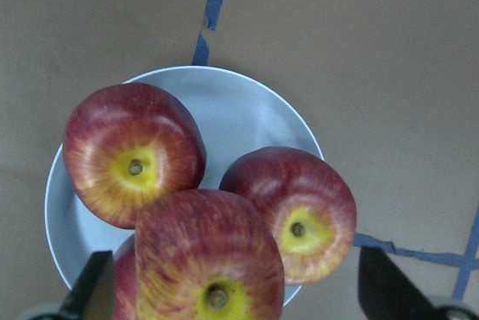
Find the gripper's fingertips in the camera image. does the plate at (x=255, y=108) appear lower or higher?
The plate at (x=255, y=108) is higher in the camera image.
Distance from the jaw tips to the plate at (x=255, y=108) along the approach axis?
111 mm or so.
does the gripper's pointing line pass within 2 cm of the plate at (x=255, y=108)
no
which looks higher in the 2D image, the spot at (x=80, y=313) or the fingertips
In the 2D image, the fingertips appear higher than the spot at (x=80, y=313).
